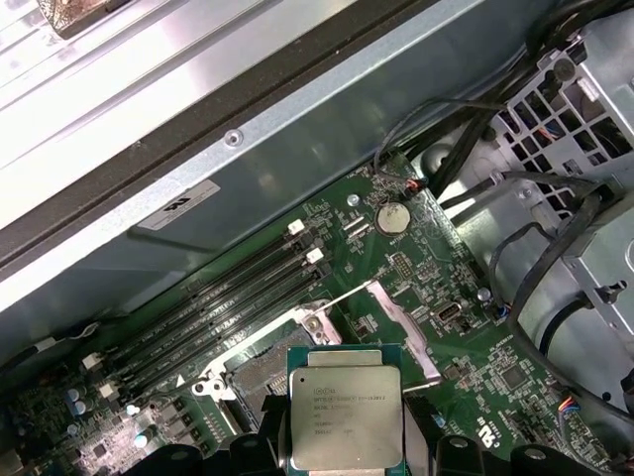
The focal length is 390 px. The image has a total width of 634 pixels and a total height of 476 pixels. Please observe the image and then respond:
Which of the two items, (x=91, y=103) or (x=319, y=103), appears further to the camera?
(x=91, y=103)

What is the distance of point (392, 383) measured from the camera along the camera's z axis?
150 mm

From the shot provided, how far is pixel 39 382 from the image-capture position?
249 millimetres

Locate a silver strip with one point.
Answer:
(400, 322)

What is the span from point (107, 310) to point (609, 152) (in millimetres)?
284

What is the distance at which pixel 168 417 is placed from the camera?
0.791 ft

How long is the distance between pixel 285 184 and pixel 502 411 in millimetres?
191

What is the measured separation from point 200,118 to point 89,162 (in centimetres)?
22.3

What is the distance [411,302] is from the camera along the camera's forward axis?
0.247 m

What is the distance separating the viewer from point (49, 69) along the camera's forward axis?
0.286m

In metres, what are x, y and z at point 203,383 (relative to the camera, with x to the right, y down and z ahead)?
(-0.070, 0.088, 0.246)

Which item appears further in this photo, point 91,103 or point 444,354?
point 91,103

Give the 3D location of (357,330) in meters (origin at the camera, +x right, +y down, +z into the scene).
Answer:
(0.026, 0.054, 0.246)

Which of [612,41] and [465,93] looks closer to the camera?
[612,41]

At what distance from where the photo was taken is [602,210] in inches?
7.19

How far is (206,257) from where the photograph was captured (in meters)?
0.241

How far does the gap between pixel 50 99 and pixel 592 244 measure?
0.351 m

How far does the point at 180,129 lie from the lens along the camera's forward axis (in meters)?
0.103
